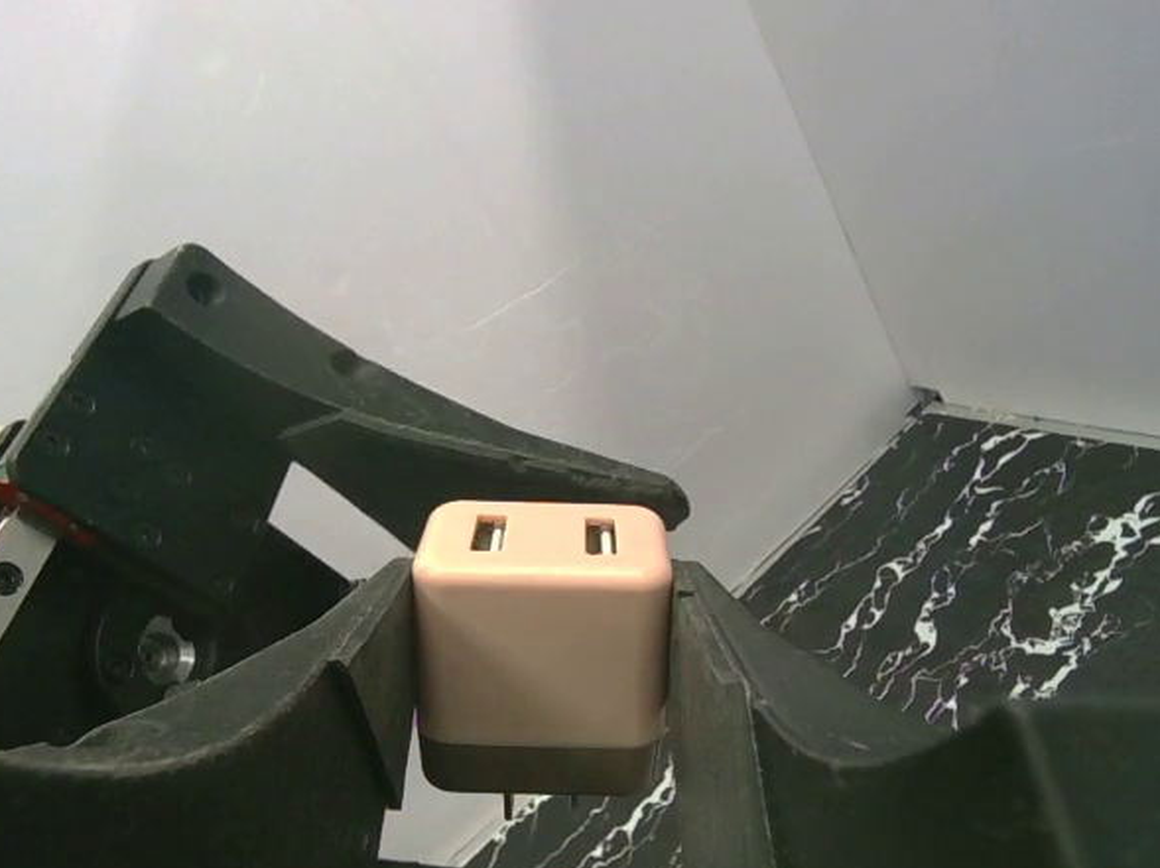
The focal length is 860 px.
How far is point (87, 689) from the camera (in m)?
0.160
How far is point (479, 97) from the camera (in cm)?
63.4
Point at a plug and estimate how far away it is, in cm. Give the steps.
Pixel: (542, 575)
Opposite edges: (538, 791), (544, 504)
Size in pixels = √((544 − 538)² + (791 − 504)²) = 287 px
Actual size ≈ 4.7 cm
Depth = focal length × actual size ÷ size in pixels = 860 × 4.7 ÷ 287 = 14.1 cm
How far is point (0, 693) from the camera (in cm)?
14.8
